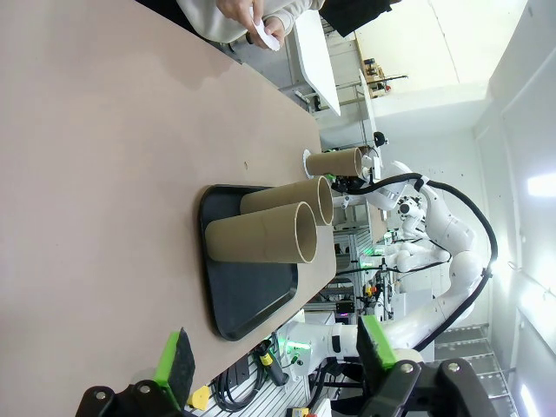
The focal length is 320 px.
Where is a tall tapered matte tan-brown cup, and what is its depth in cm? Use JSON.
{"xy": [279, 234], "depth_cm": 41.0}
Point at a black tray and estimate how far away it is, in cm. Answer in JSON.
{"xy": [246, 291], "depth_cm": 57.0}
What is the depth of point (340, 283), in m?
2.61
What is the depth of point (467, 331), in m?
4.89
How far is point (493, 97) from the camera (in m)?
3.60
